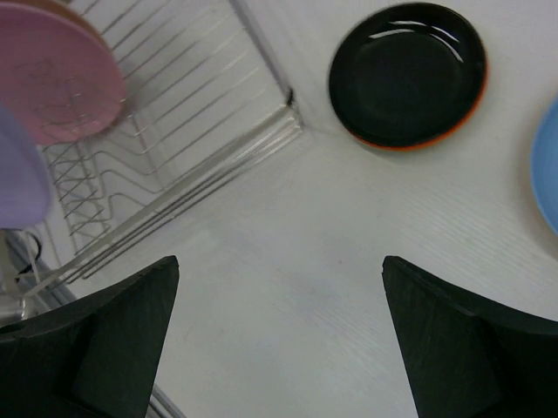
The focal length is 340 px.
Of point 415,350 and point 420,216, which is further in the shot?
point 420,216

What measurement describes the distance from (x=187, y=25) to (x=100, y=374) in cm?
49.9

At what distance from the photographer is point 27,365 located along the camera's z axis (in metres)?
0.061

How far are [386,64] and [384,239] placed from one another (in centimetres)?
18.3

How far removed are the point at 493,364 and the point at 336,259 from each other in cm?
29.9

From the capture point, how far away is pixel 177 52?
47.4 cm

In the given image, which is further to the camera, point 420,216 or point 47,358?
point 420,216

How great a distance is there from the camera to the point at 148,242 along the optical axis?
1.508 ft

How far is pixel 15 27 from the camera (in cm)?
36.5

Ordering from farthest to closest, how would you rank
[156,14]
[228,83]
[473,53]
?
[156,14] → [228,83] → [473,53]

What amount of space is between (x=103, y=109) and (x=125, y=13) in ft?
0.517

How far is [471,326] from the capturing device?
8.0 cm

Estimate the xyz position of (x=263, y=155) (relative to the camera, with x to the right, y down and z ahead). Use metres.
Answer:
(-0.023, -0.067, 0.413)

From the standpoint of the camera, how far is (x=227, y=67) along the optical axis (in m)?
0.443

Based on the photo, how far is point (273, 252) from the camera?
39.6 cm

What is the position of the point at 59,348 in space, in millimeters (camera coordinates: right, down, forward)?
(-46, 28, 70)

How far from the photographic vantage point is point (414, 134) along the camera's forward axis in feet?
1.086

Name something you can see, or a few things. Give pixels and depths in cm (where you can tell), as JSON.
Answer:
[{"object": "blue plate", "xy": [547, 165]}, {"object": "black plate", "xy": [405, 70], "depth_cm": 34.8}]
